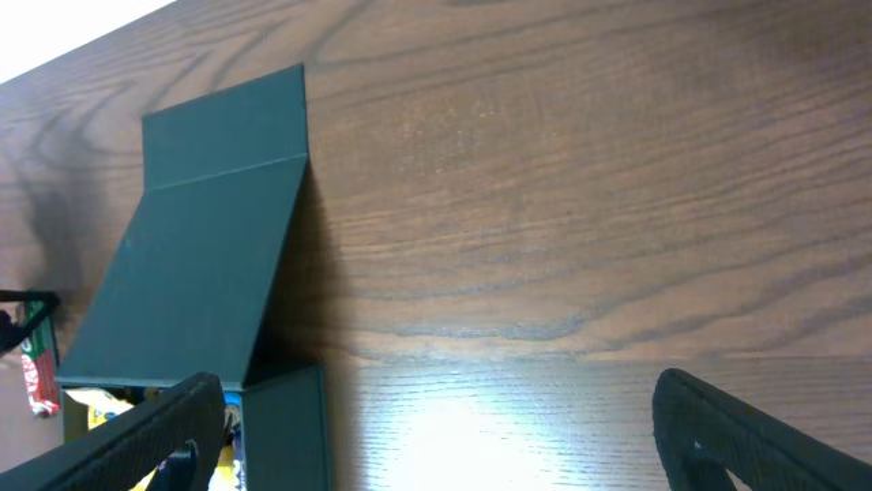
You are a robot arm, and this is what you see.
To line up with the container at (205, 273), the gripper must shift left.
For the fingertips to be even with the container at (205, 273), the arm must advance 22.5 cm.
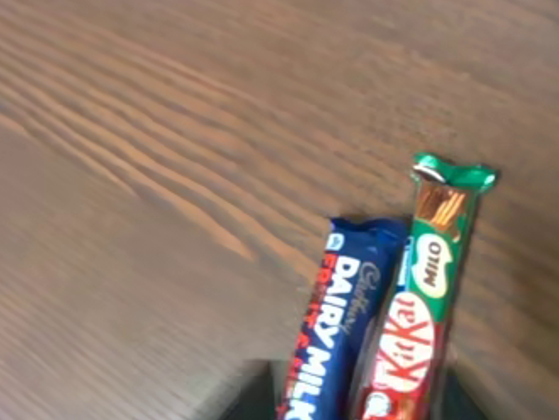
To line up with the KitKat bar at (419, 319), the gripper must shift right.
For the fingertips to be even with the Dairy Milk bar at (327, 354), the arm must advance 10.9 cm.
